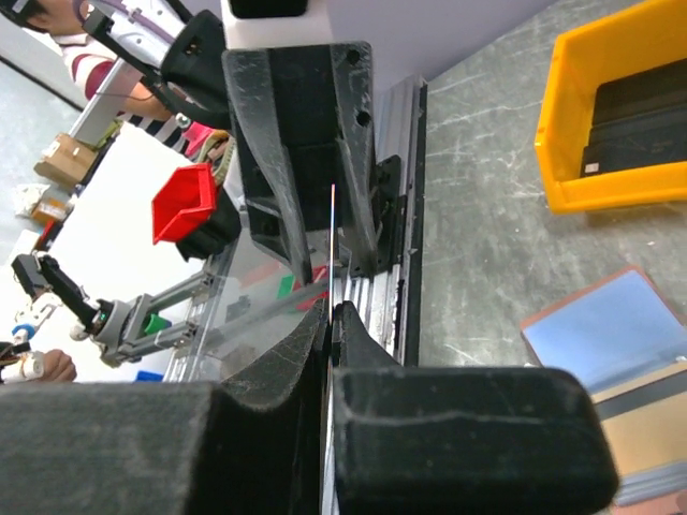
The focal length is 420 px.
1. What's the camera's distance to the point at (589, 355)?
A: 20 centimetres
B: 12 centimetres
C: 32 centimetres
C: 32 centimetres
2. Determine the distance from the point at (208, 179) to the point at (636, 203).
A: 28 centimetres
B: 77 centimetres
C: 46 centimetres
B: 77 centimetres
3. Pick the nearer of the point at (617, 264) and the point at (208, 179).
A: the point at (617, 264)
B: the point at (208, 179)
A: the point at (617, 264)
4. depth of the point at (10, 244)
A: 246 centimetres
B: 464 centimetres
A: 246 centimetres
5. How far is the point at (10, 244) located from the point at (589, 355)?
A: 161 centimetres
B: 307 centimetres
B: 307 centimetres
